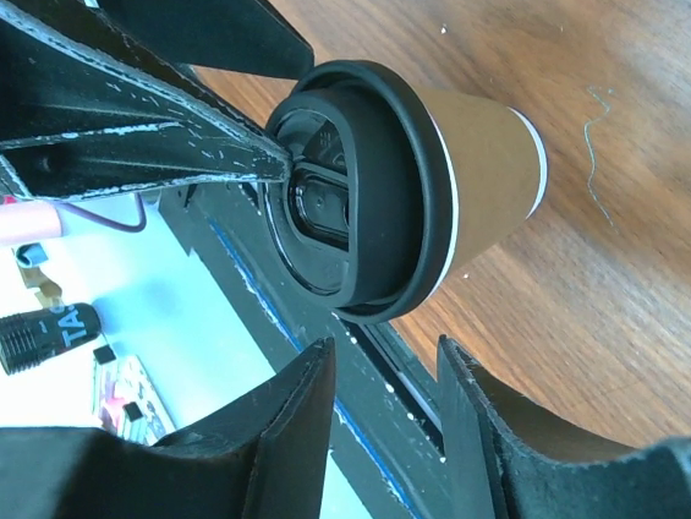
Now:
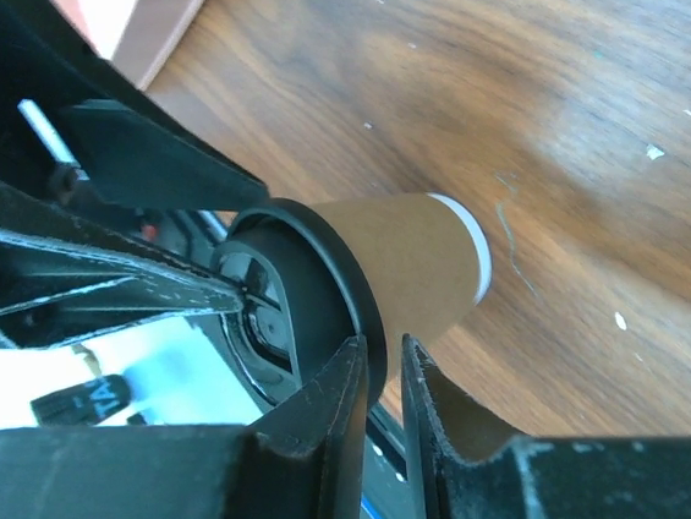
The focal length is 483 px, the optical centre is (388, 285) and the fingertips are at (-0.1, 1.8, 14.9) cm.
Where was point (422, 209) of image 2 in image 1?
[499, 111]
